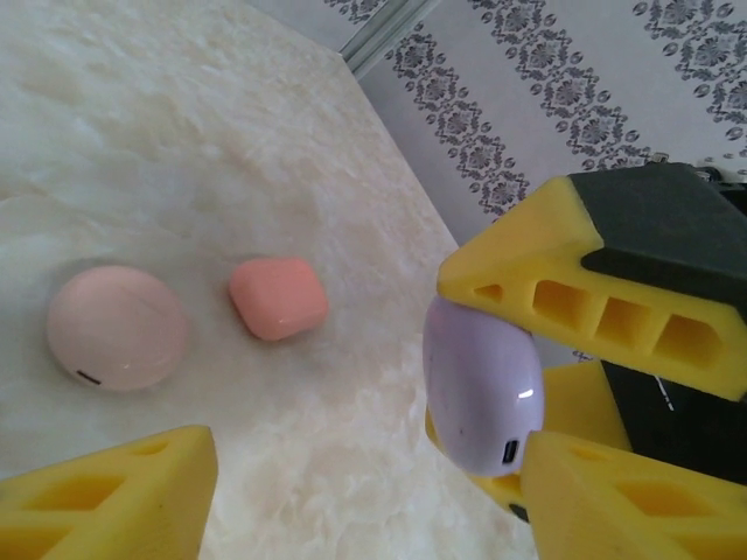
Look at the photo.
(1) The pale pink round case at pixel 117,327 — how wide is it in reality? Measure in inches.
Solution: About 1.9 in.
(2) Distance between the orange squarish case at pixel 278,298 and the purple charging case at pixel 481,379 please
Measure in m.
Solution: They're about 0.155 m apart.
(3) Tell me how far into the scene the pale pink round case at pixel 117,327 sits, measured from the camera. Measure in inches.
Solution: It's roughly 6.4 in from the lens.
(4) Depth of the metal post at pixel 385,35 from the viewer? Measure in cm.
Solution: Its depth is about 66.0 cm.
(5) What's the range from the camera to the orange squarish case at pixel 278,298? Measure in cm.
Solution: 23.7 cm or so.
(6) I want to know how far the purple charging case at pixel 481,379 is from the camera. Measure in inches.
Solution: Approximately 3.9 in.
